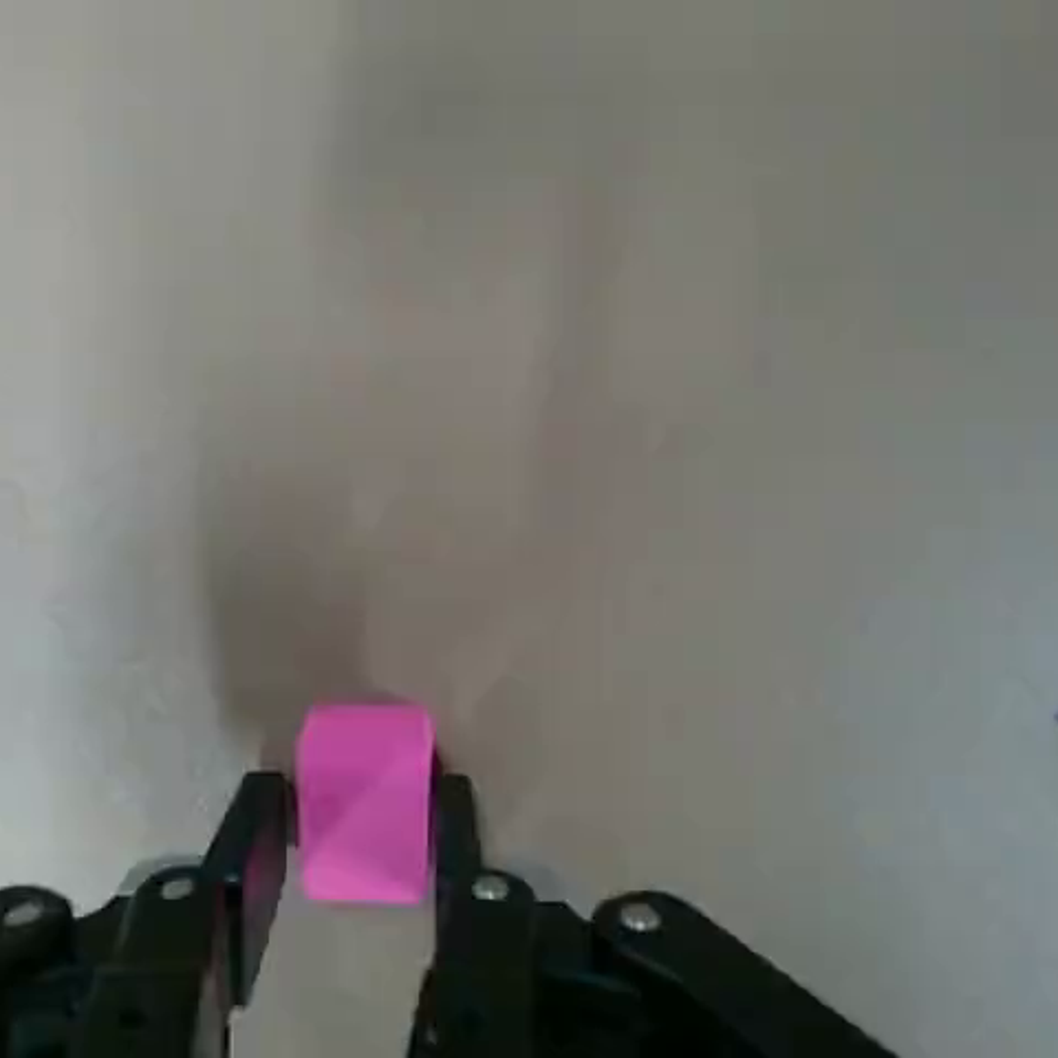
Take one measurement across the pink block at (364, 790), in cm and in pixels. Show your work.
Actual span ≈ 3.4 cm
Edge pixels: (364, 706), (364, 902)
Span in the image = 902 - 706 = 196 px
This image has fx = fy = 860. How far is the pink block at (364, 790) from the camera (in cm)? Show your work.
Distance from the camera = focal length × actual span / span in the image = 860 × 3.4 / 196 = 14.9 cm
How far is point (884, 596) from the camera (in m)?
0.146
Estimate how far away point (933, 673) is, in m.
0.148
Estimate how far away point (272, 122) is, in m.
0.135
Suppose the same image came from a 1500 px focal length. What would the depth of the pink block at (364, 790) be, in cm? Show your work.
Distance from the camera = focal length × actual span / span in the image = 1500 × 3.4 / 196 = 26.0 cm
